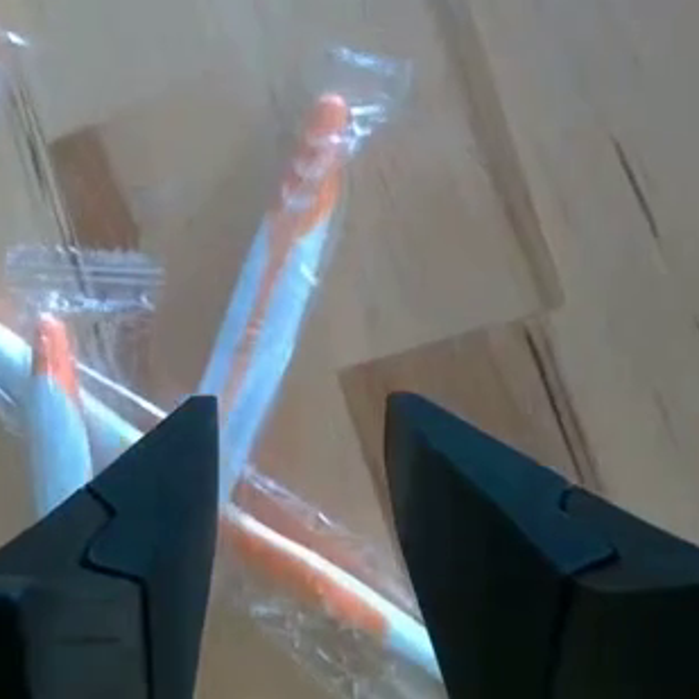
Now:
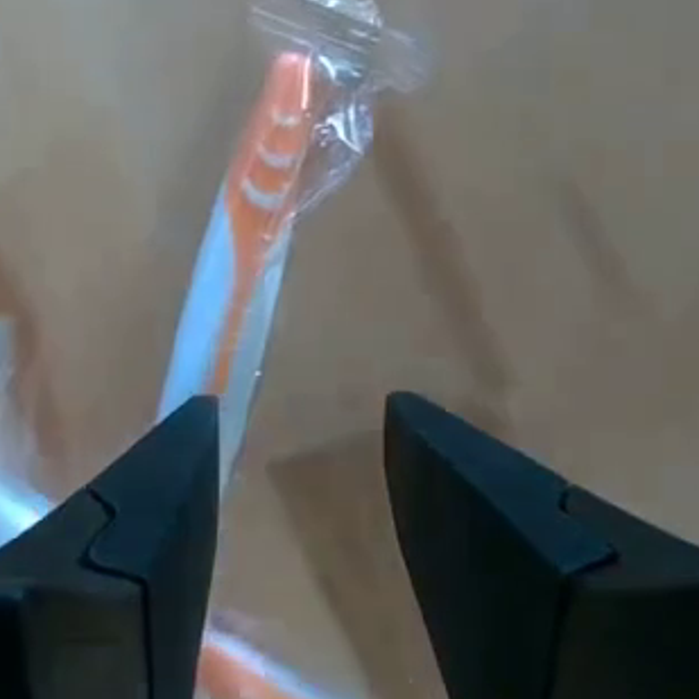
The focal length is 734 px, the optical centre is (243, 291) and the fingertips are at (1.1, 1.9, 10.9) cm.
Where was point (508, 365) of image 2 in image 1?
[559, 289]
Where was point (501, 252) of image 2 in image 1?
[560, 189]
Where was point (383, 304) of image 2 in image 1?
[459, 232]
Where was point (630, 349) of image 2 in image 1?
[658, 274]
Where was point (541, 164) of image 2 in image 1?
[596, 115]
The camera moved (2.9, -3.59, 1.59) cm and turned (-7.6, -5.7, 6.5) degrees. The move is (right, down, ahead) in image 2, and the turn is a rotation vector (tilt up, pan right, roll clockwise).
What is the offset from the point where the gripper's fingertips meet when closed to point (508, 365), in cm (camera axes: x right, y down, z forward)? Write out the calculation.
Match in image 1: (559, 289)
Lens distortion: small
Corrected for the turn = (559, 289) rotated by (7.6, 5.7, -6.5) degrees = (646, 146)
Disparity in y = 146 - 365 = -219 px
Pixels from centre = 146 - 291 = -145 px
Depth = (focal length × move down - pixels from centre × move ahead) / disparity = (734 × (-3.59) - (-145) × 1.59) / (-219) = (-2635.06 - (-230.55)) / (-219) = -2404.51 / (-219) = 11.0 cm
Right of the camera = (x - centre x) × depth / focal length = (508 - 243) × 11.0 / 734 = 4.0 cm
Down from the camera = (y - centre y) × depth / focal length = (365 - 291) × 11.0 / 734 = 1.1 cm
From the fingertips = (right, down, depth) - fingertips = (4.0, 1.1, 11.0) - (1.1, 1.9, 10.9) = (2.9, -0.8, 0.1) cm
Is that point where the fingertips would close? maybe
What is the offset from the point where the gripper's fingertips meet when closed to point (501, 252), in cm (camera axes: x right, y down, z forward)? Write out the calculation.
Match in image 1: (560, 189)
Lens distortion: small
Corrected for the turn = (560, 189) rotated by (7.6, 5.7, -6.5) degrees = (642, 36)
Disparity in y = 36 - 252 = -216 px
Pixels from centre = 36 - 291 = -255 px
Depth = (focal length × move down - pixels from centre × move ahead) / disparity = (734 × (-3.59) - (-255) × 1.59) / (-216) = (-2635.06 - (-405.45)) / (-216) = -2229.61 / (-216) = 10.3 cm
Right of the camera = (x - centre x) × depth / focal length = (501 - 243) × 10.3 / 734 = 3.6 cm
Down from the camera = (y - centre y) × depth / focal length = (252 - 291) × 10.3 / 734 = -0.5 cm
From the fingertips = (right, down, depth) - fingertips = (3.6, -0.5, 10.3) - (1.1, 1.9, 10.9) = (2.5, -2.4, -0.6) cm
Is that point where the fingertips would close? no
